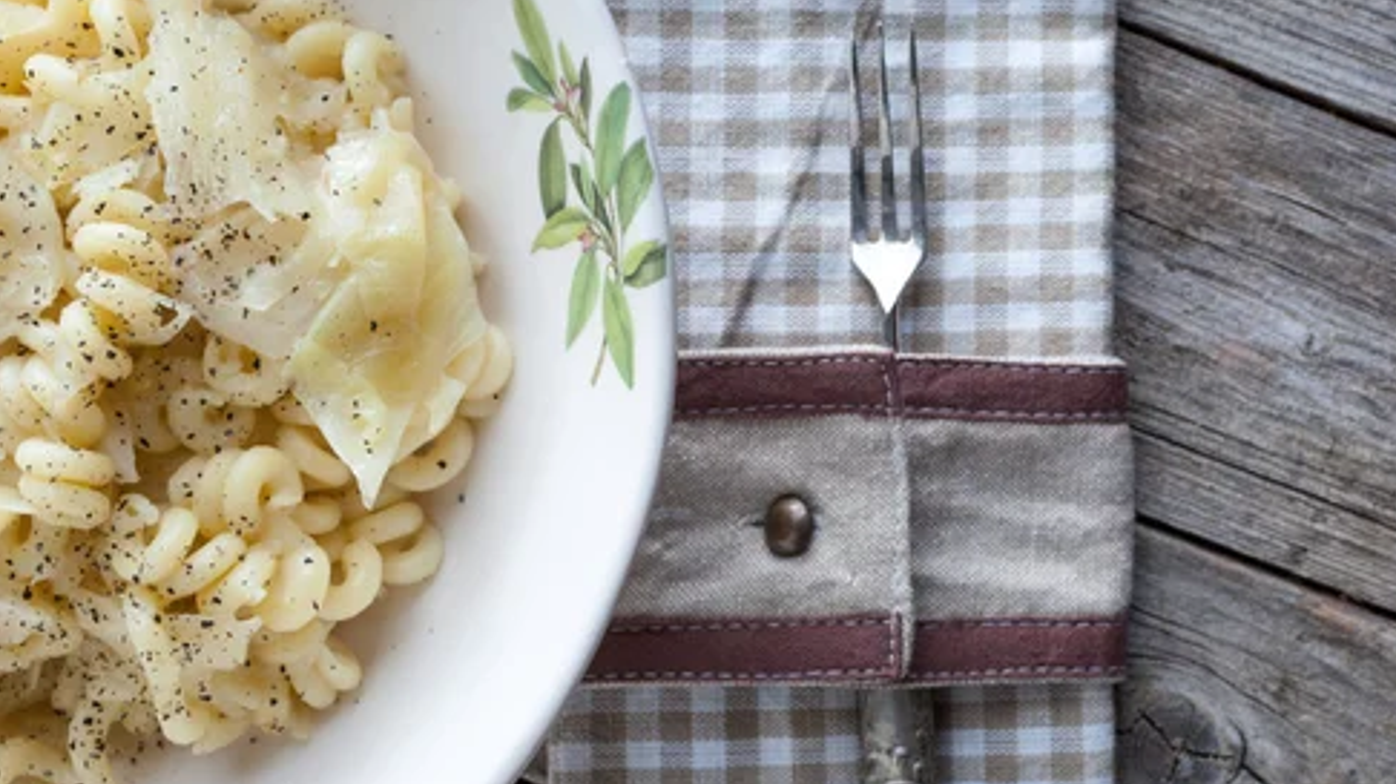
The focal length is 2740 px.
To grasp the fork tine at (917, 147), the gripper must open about 0.003 m.
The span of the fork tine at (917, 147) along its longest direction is 0.045 m.
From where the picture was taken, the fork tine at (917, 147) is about 0.582 m away.
